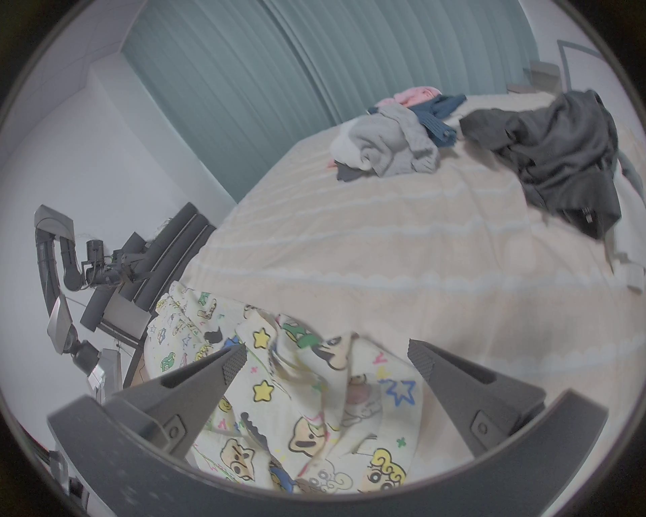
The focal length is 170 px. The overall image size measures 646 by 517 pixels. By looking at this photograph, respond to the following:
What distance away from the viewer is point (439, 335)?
12.3 cm

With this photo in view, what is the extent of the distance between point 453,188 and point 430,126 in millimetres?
135

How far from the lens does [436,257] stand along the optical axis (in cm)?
16.7

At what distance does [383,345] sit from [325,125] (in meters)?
1.584

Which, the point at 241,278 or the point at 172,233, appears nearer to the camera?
the point at 241,278

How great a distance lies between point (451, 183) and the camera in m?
0.222

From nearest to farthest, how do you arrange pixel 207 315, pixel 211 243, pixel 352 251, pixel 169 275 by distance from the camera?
1. pixel 352 251
2. pixel 207 315
3. pixel 211 243
4. pixel 169 275

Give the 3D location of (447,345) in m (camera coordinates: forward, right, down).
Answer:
(0.114, 0.101, 0.070)

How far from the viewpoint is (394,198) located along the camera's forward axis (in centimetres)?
26.2

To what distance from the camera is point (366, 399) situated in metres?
0.117

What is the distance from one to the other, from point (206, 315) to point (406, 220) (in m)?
0.371

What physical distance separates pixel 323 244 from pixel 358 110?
1.357 metres

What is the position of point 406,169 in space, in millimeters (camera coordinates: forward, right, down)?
(289, 159, -169)

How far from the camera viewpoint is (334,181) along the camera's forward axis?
39.6 cm

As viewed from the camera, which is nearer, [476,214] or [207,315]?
[476,214]

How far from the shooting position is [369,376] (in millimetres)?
128

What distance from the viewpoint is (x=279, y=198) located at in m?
0.495

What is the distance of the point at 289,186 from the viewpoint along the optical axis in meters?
0.527

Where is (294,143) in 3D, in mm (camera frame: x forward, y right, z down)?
(1411, -256, -1051)

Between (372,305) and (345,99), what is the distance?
1.467 meters

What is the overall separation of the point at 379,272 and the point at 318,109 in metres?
1.509

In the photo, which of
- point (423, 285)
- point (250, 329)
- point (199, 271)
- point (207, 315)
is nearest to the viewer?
point (423, 285)

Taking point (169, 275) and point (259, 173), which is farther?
point (259, 173)
